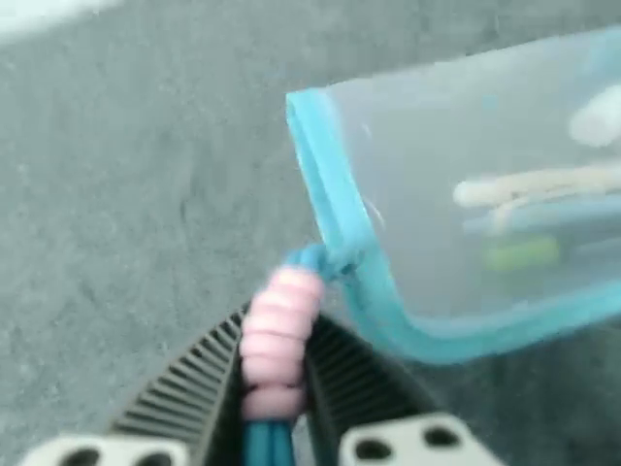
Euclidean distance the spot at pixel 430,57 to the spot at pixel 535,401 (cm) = 18
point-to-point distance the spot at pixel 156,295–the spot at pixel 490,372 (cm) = 17
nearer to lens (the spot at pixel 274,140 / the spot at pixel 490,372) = spot at pixel 490,372
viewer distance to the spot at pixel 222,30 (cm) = 30
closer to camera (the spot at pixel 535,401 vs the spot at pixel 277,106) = spot at pixel 535,401
